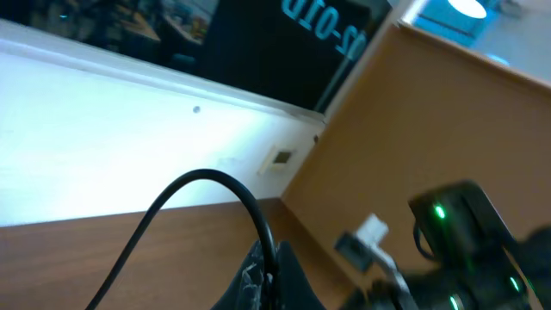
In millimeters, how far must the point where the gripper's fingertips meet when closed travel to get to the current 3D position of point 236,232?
829

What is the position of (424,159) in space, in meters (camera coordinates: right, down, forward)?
(0.457, 0.013, 0.854)

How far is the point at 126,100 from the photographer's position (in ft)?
1.799

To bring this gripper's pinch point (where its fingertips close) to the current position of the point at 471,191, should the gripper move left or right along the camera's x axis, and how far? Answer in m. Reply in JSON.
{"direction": "right", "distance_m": 0.191}

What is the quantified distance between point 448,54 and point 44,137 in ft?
3.336

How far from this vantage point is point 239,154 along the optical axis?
864mm

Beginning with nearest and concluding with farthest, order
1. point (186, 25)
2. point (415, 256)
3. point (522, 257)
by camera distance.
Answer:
point (522, 257), point (186, 25), point (415, 256)

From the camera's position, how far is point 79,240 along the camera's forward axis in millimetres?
604

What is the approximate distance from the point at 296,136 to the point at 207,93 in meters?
0.419

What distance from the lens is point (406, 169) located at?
88.8 centimetres

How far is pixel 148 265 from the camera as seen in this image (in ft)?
2.099

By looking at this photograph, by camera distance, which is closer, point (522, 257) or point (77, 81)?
point (522, 257)

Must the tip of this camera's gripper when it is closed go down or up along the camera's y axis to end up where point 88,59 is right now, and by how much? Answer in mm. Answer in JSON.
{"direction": "up", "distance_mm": 198}

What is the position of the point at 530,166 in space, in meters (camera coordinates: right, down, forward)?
(0.635, 0.028, 0.690)

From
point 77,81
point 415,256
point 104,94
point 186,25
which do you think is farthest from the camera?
point 415,256

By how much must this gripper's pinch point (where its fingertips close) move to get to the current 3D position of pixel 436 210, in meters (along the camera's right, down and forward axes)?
(0.158, 0.021, 0.178)

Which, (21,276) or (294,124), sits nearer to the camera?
(21,276)

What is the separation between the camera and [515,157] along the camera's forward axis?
2.331 ft

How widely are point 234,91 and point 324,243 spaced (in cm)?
66.7

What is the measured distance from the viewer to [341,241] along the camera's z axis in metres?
0.293

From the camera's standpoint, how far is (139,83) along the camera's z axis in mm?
547

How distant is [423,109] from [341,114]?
0.927 feet

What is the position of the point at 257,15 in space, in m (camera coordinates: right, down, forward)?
(-0.044, -0.335, 0.669)

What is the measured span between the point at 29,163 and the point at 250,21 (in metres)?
0.538

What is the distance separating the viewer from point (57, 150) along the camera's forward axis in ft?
1.720

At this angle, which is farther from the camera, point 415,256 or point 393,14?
point 393,14

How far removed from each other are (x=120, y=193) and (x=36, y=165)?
7.33 inches
